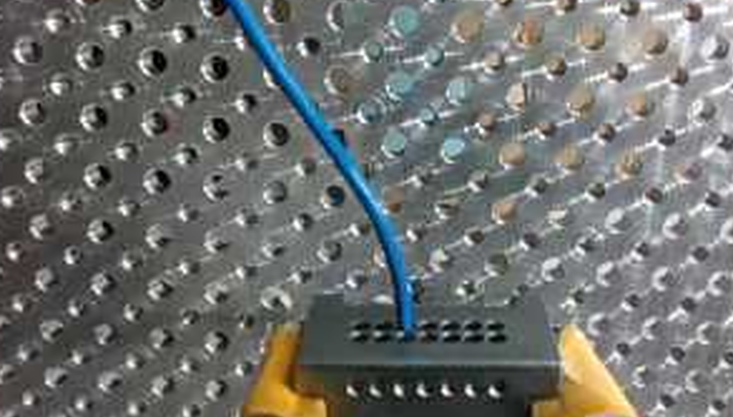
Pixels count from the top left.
(1) So how far is the surface at (x=96, y=21) from the surface at (x=227, y=134) (centimeters)?
Solution: roughly 5.3 centimetres
(2) What's the z-distance of the surface at (x=96, y=21) from the camera (centimeters)?
Solution: roughly 25.3 centimetres
(3) Give the depth of the surface at (x=317, y=207) relative to the camera. Report lengths in centimeters.
Solution: roughly 26.6 centimetres
(4) I want to know how far the surface at (x=146, y=300) is from the surface at (x=146, y=74). Report lengths in centimeters.
Solution: roughly 8.2 centimetres
(5) Say how far the surface at (x=317, y=207) is from the surface at (x=229, y=16). Report lengths in centimeters.
Solution: roughly 6.9 centimetres
(6) In this image, is the surface at (x=227, y=134) over 60 centimetres away from the camera?
Solution: no
